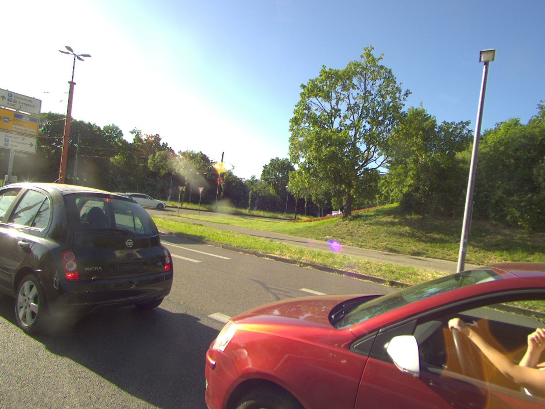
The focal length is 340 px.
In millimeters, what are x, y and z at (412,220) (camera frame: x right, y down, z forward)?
(8621, 926, 20976)

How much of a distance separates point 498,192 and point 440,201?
2820mm

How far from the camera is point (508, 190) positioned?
59.8 ft

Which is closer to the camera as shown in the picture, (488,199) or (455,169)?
(488,199)

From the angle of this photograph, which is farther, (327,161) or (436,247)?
(327,161)

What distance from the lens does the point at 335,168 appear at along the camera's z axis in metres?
21.4

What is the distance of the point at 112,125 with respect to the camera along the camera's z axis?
7450 cm

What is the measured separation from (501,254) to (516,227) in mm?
3426

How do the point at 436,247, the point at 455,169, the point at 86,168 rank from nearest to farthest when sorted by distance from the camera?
the point at 436,247 < the point at 455,169 < the point at 86,168

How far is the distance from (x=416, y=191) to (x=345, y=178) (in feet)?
15.3

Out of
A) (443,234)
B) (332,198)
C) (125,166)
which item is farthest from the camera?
(125,166)

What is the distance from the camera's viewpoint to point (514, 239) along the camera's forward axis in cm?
1651

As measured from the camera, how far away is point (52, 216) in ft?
13.7

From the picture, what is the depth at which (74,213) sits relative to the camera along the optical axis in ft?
11.9

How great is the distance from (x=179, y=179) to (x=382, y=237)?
6391 centimetres

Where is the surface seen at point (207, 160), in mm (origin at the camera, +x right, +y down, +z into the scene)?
(-14822, -9791, 76785)

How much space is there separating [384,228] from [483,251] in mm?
5531

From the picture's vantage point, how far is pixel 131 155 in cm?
7212

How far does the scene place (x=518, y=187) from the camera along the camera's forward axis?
59.3 feet

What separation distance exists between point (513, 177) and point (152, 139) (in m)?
71.1

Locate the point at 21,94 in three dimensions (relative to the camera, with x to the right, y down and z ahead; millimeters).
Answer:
(-15215, -6376, 20111)

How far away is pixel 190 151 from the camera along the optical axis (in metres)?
46.4

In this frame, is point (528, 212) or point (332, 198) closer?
point (528, 212)
